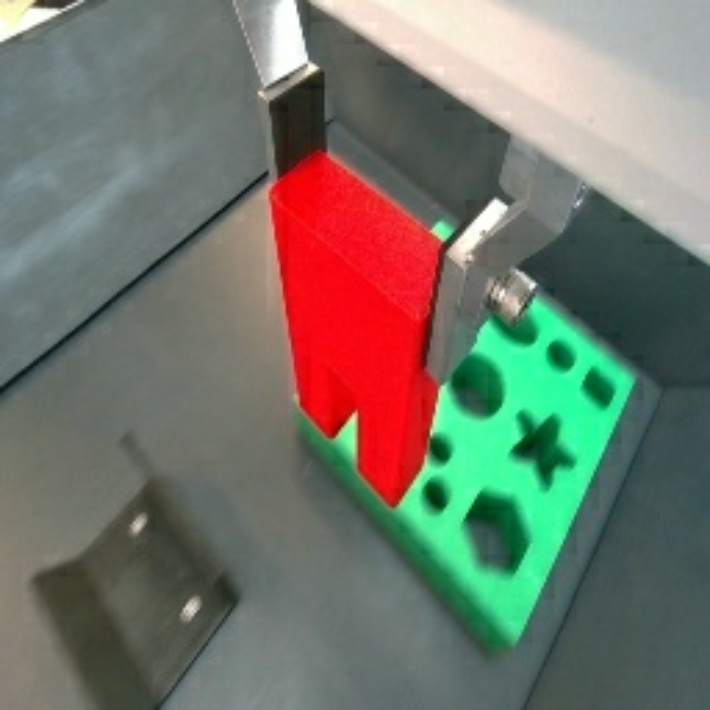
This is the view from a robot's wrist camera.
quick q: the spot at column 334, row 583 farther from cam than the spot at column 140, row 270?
No

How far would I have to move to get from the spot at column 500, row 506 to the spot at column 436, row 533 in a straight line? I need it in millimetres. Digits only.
66

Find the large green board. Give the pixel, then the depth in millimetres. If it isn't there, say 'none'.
column 533, row 442, 412 mm

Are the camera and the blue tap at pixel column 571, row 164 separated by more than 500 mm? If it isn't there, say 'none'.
none

